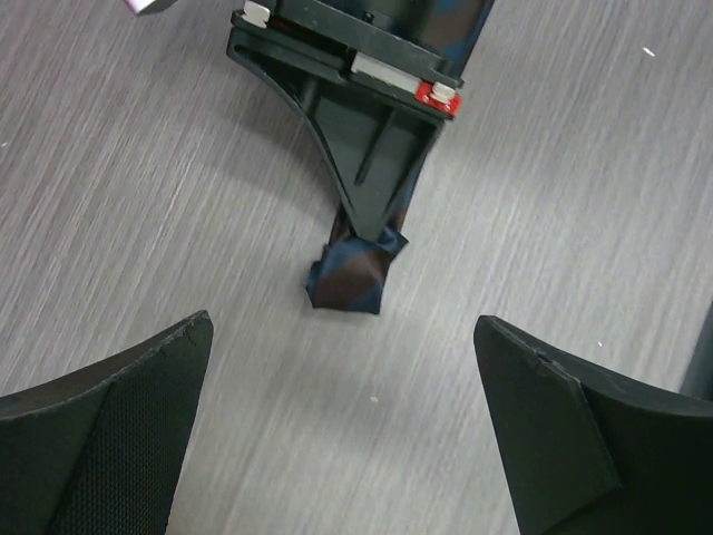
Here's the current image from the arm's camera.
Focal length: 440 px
If I drew a straight line from the spot at pixel 603,420 to the spot at pixel 215,26, how long would it be? (Unit: mm) Just the number. Answer: 293
Find the depth of the spot at pixel 283,414. (Unit: mm) Just the number. Answer: 254
Distance of the spot at pixel 283,414 relative to the spot at pixel 632,128? (Unit: mm) Just the number. Answer: 282
Depth to the spot at pixel 632,128, please. (Unit: mm) Just the number. Answer: 278
Which one is farther, camera-wise: the spot at pixel 603,420 or the spot at pixel 363,86? Answer: spot at pixel 363,86
